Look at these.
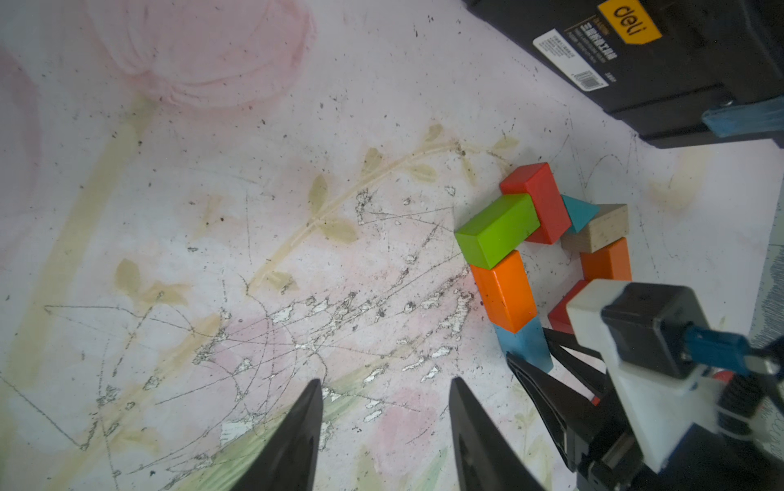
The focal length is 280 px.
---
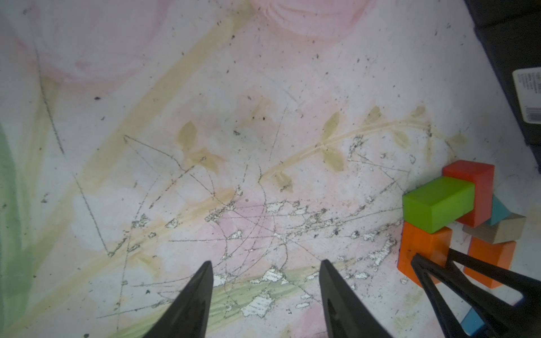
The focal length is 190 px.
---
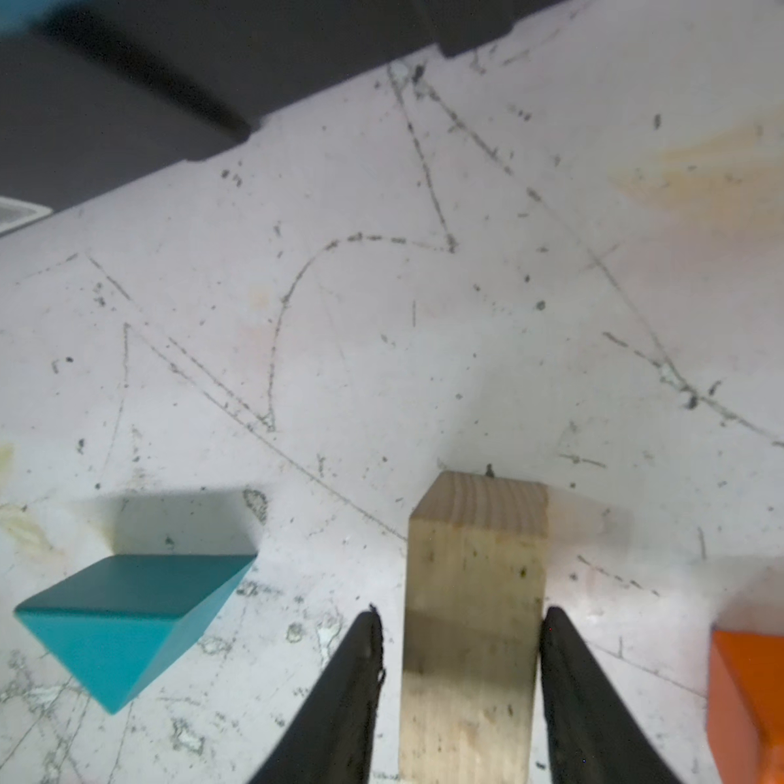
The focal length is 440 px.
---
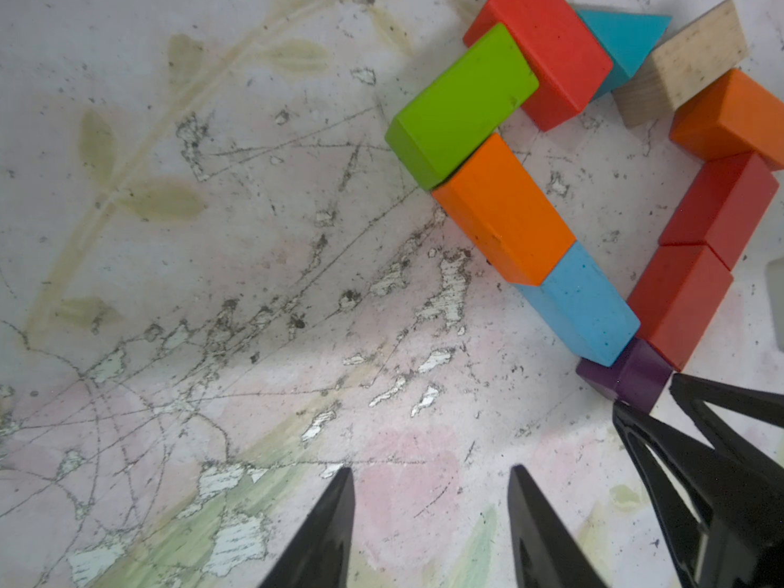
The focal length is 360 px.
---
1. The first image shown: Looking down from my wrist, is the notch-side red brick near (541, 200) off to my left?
no
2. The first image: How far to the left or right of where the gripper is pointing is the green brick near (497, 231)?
right by 8.5 cm
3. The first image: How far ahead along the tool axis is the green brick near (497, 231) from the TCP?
12.9 cm
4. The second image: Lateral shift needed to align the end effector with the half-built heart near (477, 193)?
right by 21.4 cm
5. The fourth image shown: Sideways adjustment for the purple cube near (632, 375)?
right by 10.1 cm
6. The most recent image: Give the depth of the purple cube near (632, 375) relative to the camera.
18.0 cm
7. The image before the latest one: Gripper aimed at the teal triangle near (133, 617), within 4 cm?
no
